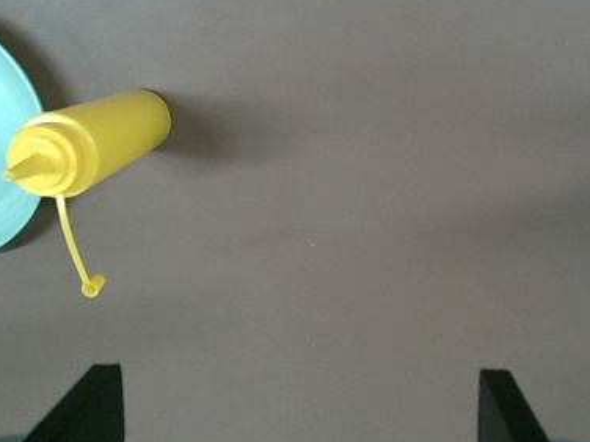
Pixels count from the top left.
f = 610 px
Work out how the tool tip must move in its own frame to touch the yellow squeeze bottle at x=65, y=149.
5.2 inches to the left, 1.9 inches up, 6.2 inches forward
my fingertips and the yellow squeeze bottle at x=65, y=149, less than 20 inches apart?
yes
